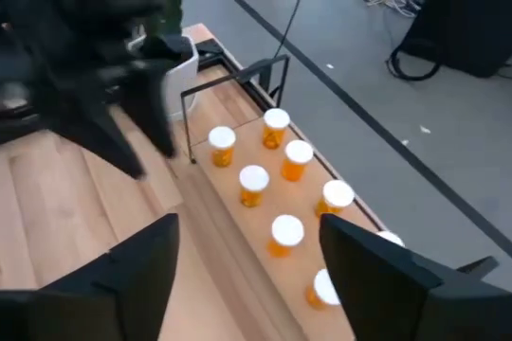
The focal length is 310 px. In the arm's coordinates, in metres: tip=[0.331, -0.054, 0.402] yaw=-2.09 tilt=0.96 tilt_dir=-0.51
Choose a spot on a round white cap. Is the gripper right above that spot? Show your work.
Round white cap: pixel (338, 194)
Going straight down, the gripper lands: below the image
Gap right in the image ≈ 0.156 m
Gap up in the image ≈ 0.188 m
Image right, in the arm's axes = (cos(yaw), sin(yaw)) = (cos(-2.09), sin(-2.09)) = (-0.496, -0.868)
Image up, in the arm's axes = (-sin(yaw), cos(yaw)) = (0.868, -0.496)
Move = gap right × image right + gap up × image up = 0.156 × (-0.496, -0.868) + 0.188 × (0.868, -0.496) = (0.086, -0.229) m
Target = tip + move = (0.331, -0.054) + (0.086, -0.229) = (0.417, -0.283) m
Distance to move = √(0.086² + (-0.229)²) = 0.245 m
Lined up (within 0.02 m)? 0.245 ≥ 0.02, so no
